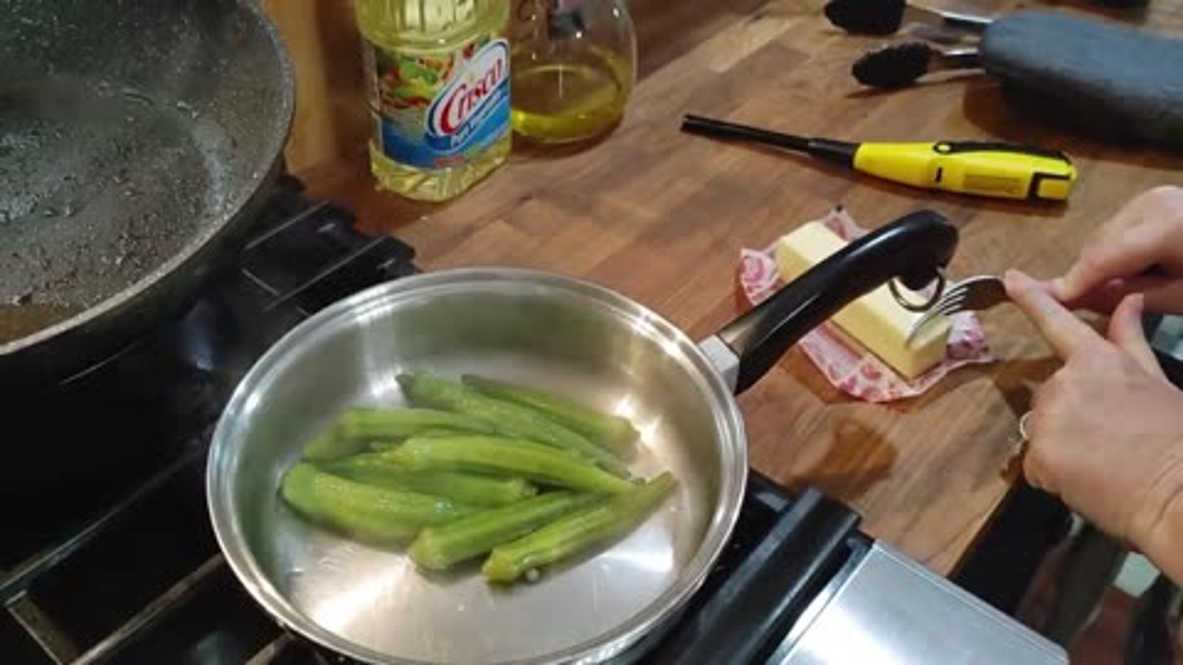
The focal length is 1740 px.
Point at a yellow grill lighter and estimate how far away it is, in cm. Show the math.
Location: (925, 161)
Edge pixels: (683, 126), (1073, 181)
Size in pixels = sqrt((1073 - 683)**2 + (181 - 126)**2) = 394 px
True size ~ 24.2 cm
Depth = focal length * true size / size in pixels = 1740 * 24.2 / 394 = 106.9 cm
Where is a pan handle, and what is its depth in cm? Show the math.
Location: (834, 291)
Edge pixels: (715, 360), (947, 222)
Size in pixels = sqrt((947 - 715)**2 + (360 - 222)**2) = 270 px
True size ~ 13.5 cm
Depth = focal length * true size / size in pixels = 1740 * 13.5 / 270 = 87.0 cm
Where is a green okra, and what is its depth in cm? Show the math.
Location: (508, 461)
Edge pixels: (390, 451), (632, 483)
Size in pixels = sqrt((632 - 390)**2 + (483 - 451)**2) = 244 px
True size ~ 11.9 cm
Depth = focal length * true size / size in pixels = 1740 * 11.9 / 244 = 84.9 cm
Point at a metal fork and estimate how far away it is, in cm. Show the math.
Location: (962, 299)
Edge pixels: (908, 333), (1001, 282)
Size in pixels = sqrt((1001 - 908)**2 + (333 - 282)**2) = 106 px
True size ~ 5.9 cm
Depth = focal length * true size / size in pixels = 1740 * 5.9 / 106 = 96.8 cm
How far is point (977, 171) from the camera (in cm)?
106.9
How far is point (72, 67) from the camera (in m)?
0.94
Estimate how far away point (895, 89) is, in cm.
118.0
